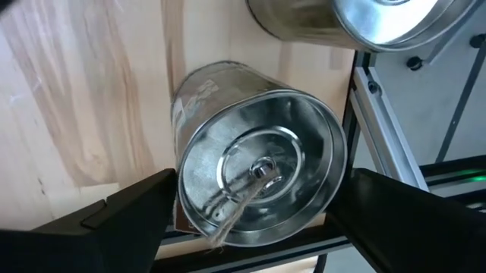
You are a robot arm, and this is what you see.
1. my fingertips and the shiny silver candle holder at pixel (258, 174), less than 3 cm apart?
yes
